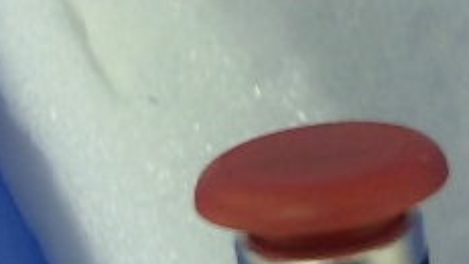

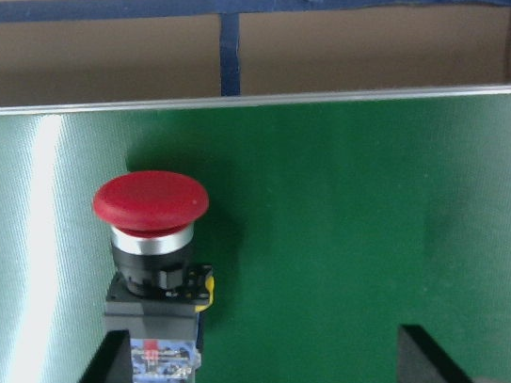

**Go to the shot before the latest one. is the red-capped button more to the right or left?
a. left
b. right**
b.

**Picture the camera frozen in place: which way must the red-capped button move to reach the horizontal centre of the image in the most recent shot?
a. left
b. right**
b.

